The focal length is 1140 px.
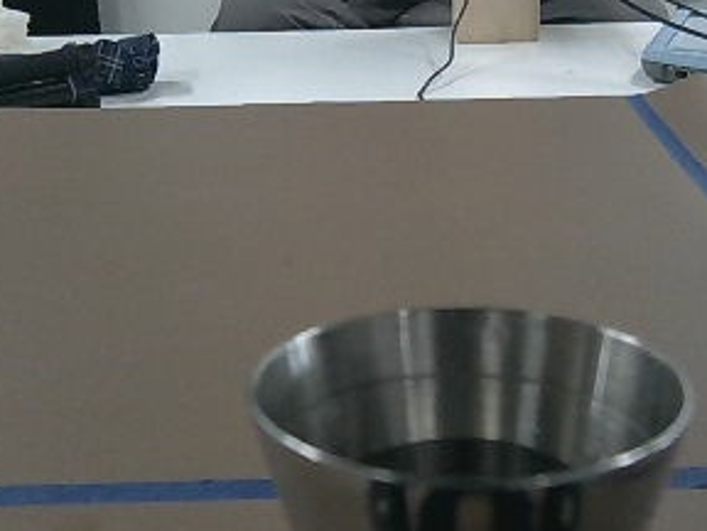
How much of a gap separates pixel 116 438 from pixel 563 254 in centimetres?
20.8

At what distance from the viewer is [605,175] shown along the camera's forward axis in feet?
1.85

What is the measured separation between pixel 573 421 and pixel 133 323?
0.30 meters

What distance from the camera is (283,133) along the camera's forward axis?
0.65 metres

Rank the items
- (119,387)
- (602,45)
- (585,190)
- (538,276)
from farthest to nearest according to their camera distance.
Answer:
(602,45), (585,190), (538,276), (119,387)

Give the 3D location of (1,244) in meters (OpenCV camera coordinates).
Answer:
(-0.156, -0.010, 0.509)

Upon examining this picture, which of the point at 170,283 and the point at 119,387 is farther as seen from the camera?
the point at 170,283

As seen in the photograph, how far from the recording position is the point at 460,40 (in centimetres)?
128.7

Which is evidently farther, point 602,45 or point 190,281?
point 602,45

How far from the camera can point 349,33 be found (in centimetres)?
135.8

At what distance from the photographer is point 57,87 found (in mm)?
1012

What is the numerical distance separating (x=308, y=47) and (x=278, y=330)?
90.4 cm

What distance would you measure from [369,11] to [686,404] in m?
1.41

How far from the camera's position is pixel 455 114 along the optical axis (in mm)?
672

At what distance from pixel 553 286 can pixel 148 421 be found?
171 millimetres

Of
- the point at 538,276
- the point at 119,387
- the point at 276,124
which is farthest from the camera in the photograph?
the point at 276,124

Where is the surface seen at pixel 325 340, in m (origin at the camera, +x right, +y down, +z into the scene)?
(-0.004, 0.009, 0.147)

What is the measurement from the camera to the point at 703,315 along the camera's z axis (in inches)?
16.64

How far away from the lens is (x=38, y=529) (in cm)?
31.9

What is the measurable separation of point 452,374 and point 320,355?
0.064 ft

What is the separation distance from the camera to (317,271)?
1.544ft

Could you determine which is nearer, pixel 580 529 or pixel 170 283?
pixel 580 529

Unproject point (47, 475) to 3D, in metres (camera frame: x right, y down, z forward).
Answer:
(-0.090, 0.062, 0.344)
